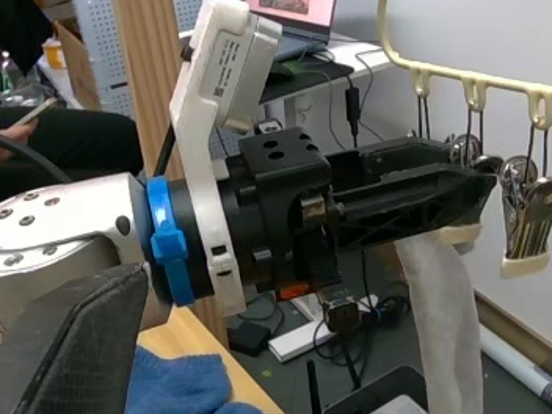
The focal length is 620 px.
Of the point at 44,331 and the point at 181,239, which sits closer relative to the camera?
the point at 44,331

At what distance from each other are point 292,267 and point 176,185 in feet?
0.181

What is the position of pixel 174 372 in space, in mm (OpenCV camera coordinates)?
(-73, 120, 449)

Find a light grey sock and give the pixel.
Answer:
(446, 323)

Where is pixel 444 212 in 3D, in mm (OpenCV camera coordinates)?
(68, 2, 246)

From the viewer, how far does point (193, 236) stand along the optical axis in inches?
8.98

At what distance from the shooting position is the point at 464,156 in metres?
0.255

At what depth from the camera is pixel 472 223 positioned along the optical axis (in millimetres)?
256

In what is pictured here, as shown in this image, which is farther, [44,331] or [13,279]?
[13,279]

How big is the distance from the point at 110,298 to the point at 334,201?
154mm

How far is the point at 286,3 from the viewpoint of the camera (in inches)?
52.00

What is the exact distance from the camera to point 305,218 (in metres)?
0.231

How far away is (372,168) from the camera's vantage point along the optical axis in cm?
26.7

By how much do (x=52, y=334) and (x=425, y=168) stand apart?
192mm

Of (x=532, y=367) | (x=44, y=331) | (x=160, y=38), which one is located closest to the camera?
(x=44, y=331)

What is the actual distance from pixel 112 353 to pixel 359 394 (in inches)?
42.68

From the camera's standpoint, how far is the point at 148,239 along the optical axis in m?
0.230

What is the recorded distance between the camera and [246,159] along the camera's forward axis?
237 mm
